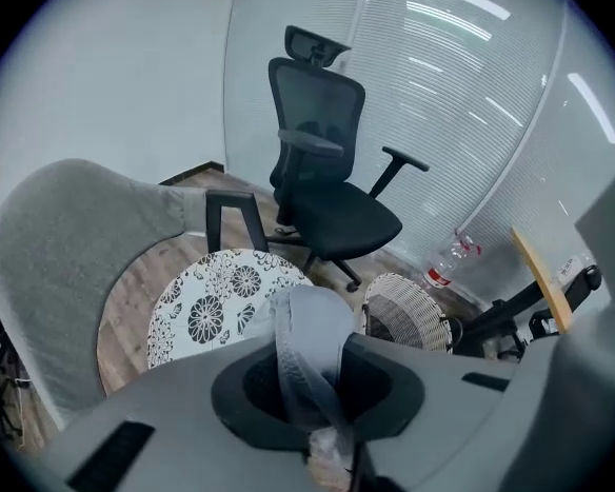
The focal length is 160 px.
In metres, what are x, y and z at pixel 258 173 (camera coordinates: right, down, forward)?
(-0.474, -0.706, 1.445)

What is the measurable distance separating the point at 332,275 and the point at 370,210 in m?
0.471

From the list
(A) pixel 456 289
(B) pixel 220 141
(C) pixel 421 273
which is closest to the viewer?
(C) pixel 421 273

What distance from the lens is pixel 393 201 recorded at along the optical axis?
3.381 ft

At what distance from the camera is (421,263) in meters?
1.124

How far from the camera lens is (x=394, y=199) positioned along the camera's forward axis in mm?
1016

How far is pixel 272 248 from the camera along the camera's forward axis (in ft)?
3.425

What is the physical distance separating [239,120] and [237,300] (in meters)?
1.589

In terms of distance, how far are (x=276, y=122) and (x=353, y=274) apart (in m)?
1.239

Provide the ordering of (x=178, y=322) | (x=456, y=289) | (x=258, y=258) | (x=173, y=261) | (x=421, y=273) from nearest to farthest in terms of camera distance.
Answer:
(x=178, y=322), (x=258, y=258), (x=173, y=261), (x=421, y=273), (x=456, y=289)

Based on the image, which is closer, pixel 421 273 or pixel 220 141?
pixel 421 273

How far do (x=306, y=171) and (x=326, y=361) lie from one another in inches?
31.92

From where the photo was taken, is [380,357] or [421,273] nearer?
[380,357]

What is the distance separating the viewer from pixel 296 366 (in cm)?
7.5

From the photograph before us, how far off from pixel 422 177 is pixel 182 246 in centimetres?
163.8

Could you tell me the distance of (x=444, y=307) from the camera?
988 mm

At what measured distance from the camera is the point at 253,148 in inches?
51.07

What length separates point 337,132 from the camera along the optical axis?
71.4 cm

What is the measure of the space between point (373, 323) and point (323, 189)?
723 mm

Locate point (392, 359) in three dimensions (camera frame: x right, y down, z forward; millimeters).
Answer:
(42, 57, 63)

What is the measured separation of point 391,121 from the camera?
0.738m

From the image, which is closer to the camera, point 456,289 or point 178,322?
point 178,322

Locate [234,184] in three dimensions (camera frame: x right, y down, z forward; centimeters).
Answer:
(-75.7, -63.6, 152.6)
